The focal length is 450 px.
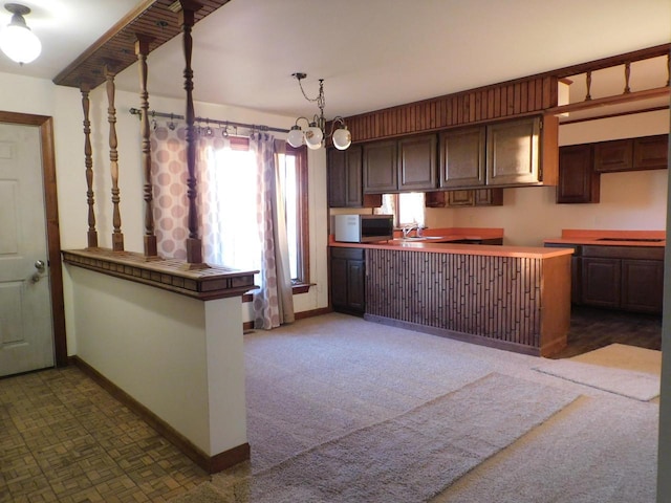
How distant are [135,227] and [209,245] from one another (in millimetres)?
710

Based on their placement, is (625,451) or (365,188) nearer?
(625,451)

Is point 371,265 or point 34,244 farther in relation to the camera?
point 371,265

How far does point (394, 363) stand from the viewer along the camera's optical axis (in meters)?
3.83

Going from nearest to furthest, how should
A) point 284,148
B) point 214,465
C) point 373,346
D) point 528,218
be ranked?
point 214,465 < point 373,346 < point 284,148 < point 528,218

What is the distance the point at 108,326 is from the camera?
3234 mm

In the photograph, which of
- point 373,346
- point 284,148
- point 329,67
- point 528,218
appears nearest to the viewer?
point 329,67

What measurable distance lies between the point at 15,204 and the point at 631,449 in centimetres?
455

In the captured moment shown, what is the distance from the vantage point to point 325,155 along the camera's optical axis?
228 inches

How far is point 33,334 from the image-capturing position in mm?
3746

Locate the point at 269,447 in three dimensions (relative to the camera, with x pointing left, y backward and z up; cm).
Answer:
(36, -247, -107)

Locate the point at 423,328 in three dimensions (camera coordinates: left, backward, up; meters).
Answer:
(-0.92, -4.78, -0.81)

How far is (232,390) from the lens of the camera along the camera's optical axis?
2287mm

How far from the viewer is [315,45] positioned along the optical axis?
308 centimetres

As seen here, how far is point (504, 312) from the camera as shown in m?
4.12

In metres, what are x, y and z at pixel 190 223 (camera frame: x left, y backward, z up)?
(0.78, -2.43, 0.15)

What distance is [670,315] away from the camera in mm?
816

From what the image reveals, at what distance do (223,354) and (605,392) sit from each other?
2632 millimetres

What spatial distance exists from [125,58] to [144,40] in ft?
1.66

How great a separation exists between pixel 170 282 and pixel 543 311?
309cm

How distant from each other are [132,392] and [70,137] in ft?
7.40

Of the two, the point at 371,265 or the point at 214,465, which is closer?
the point at 214,465

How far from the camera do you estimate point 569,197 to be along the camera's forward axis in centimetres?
600
